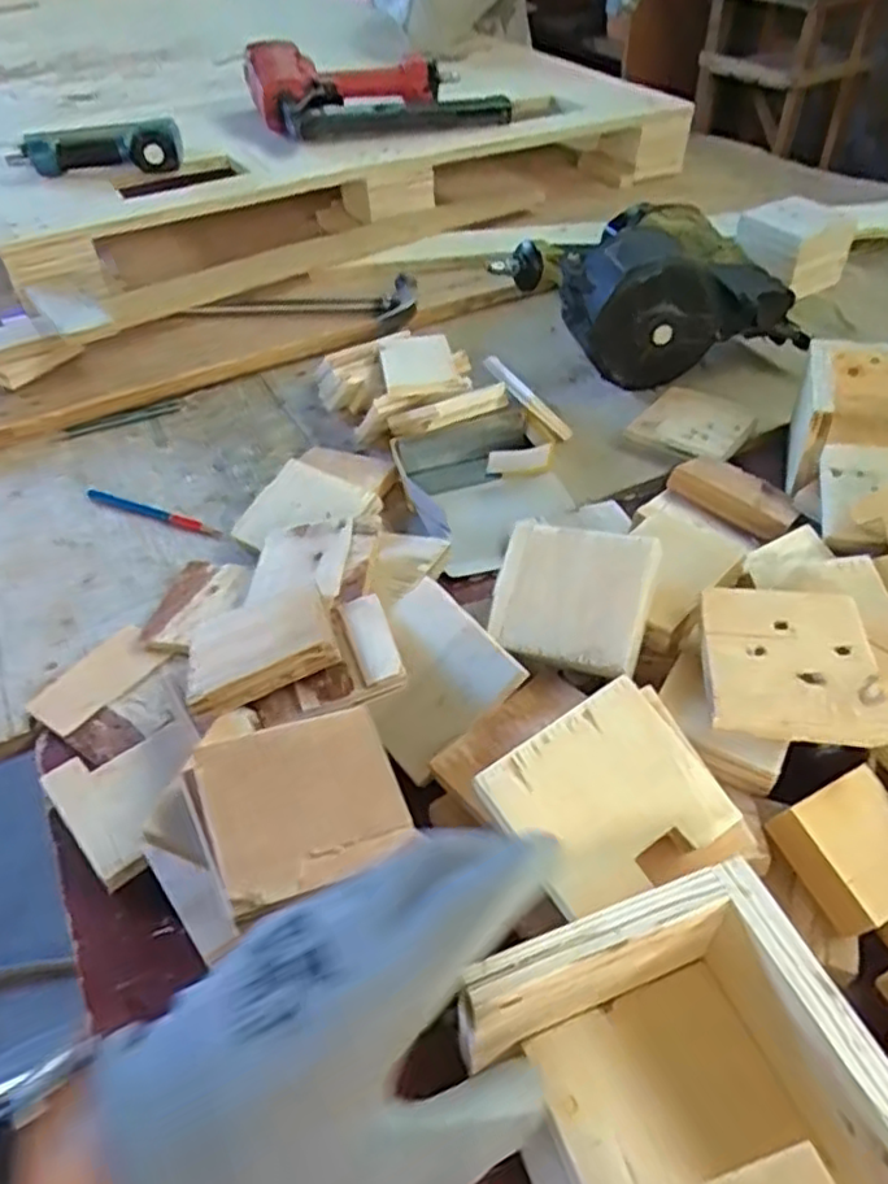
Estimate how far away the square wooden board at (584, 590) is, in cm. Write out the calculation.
Opposite edges: (496, 578), (649, 610)
Actual span across the line of sight: about 9.2 cm
Span in pixels = sqrt((649 - 496)^2 + (610 - 578)^2) = 156 px
Focal length: about 790 px
Depth = focal length * actual span / span in pixels = 790 * 9.2 / 156 = 46.6 cm
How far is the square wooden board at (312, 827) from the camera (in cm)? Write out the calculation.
Opposite edges: (205, 836), (394, 771)
Actual span across the line of sight: about 9.7 cm
Span in pixels = sqrt((394 - 205)^2 + (836 - 771)^2) = 200 px
Depth = focal length * actual span / span in pixels = 790 * 9.7 / 200 = 38.3 cm
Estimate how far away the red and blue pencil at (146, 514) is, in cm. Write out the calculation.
Opposite edges: (86, 492), (220, 534)
Actual span across the line of sight: about 11.6 cm
Span in pixels = sqrt((220 - 86)^2 + (534 - 492)^2) = 140 px
Depth = focal length * actual span / span in pixels = 790 * 11.6 / 140 = 65.5 cm
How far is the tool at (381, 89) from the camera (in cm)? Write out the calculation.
Opposite edges: (246, 82), (512, 117)
Actual span across the line of sight: about 36.4 cm
Span in pixels = sqrt((512 - 246)^2 + (117 - 82)^2) = 268 px
Depth = focal length * actual span / span in pixels = 790 * 36.4 / 268 = 107.3 cm
